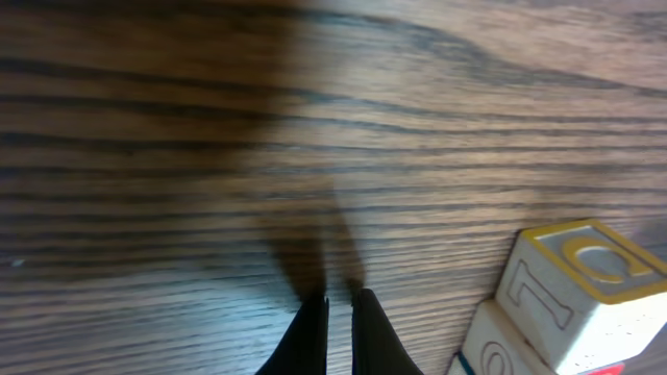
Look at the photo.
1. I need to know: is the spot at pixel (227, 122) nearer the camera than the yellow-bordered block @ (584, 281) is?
Yes
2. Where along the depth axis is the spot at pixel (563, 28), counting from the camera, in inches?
3
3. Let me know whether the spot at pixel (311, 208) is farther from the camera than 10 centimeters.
No
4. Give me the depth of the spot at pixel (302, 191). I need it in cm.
8
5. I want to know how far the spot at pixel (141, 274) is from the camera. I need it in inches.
3
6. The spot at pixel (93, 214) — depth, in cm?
7
